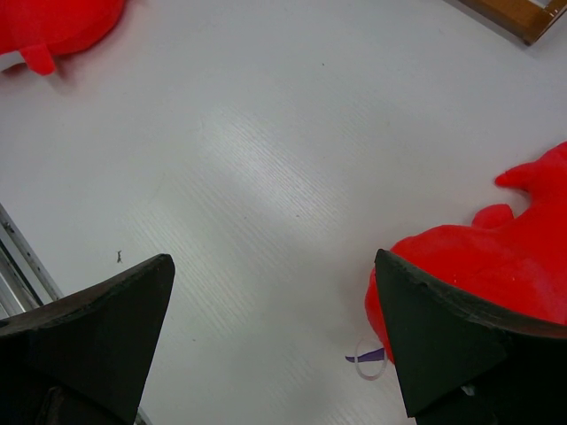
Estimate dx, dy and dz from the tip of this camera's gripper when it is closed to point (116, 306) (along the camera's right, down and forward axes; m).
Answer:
(-0.043, 0.007, -0.050)

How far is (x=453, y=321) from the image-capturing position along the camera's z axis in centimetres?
7.9

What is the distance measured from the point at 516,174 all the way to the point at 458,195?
4.6 centimetres

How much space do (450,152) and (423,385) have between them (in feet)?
0.858

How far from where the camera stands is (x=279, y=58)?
362mm

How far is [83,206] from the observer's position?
373mm

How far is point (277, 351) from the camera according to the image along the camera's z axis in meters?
0.307

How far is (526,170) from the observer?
0.281 metres

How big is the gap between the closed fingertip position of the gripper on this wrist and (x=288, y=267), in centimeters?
17.3

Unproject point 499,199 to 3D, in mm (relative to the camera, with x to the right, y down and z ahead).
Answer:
(183, -13, 297)

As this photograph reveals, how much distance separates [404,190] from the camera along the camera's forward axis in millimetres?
313

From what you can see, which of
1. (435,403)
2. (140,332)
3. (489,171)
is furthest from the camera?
(489,171)

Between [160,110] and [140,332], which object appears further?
[160,110]

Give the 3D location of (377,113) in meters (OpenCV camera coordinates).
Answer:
(0.088, -0.096, 0.331)

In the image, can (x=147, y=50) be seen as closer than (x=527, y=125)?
No

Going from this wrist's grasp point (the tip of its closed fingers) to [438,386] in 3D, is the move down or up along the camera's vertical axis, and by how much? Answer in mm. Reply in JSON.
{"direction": "down", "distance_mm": 24}

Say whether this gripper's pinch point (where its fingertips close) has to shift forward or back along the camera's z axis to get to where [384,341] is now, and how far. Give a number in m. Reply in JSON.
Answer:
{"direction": "forward", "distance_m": 0.073}

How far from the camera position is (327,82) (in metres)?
0.347

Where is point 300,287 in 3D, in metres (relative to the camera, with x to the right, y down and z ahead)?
(0.014, 0.065, 0.314)

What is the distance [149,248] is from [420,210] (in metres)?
0.260

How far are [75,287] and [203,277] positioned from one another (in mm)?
140

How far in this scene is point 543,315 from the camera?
19.4 centimetres

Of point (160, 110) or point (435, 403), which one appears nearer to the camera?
point (435, 403)

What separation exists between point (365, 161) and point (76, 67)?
1.168 feet

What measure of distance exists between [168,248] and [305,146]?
0.547ft

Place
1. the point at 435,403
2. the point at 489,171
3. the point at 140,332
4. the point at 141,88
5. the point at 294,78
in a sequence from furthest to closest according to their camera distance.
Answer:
1. the point at 141,88
2. the point at 294,78
3. the point at 489,171
4. the point at 140,332
5. the point at 435,403

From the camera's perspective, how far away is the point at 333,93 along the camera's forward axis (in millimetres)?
344
